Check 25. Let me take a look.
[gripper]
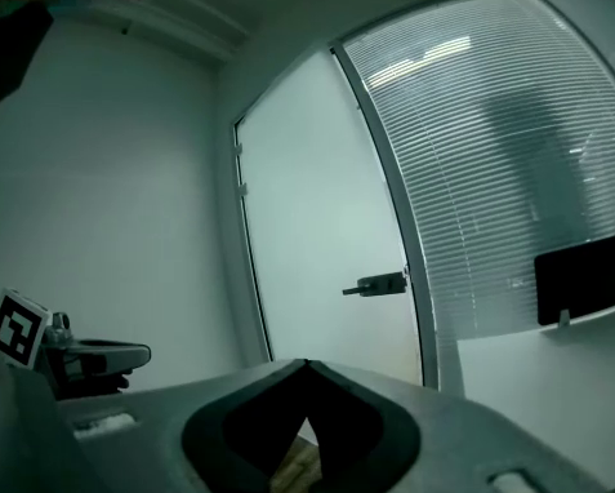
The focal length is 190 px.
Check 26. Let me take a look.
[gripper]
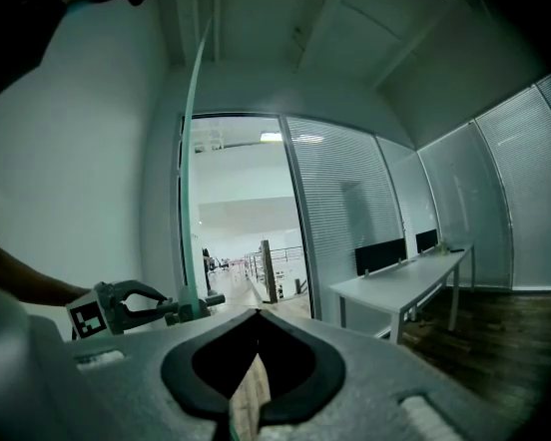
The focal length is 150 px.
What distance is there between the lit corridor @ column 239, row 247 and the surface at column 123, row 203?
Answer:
97.0 in
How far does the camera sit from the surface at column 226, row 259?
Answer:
112.7 in
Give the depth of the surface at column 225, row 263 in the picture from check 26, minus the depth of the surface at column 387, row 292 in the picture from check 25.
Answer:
88.3 in
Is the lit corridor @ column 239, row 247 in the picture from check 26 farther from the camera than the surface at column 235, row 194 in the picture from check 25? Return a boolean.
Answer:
True
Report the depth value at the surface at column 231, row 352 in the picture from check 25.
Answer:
46.0 in
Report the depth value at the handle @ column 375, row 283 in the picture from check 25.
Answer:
25.1 in
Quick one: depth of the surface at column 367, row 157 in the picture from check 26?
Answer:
60.5 in
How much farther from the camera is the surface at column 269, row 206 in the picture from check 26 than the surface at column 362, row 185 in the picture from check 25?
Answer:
97.1 in
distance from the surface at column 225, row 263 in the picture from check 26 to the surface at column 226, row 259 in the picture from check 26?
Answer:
3.4 in
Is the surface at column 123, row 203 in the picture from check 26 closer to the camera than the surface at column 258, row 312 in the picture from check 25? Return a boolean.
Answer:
True
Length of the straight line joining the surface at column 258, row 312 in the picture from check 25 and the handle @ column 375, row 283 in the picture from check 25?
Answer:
30.7 in
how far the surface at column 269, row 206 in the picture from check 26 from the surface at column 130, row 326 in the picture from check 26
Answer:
123.5 in
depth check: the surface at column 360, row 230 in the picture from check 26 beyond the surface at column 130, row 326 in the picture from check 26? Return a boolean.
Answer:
True
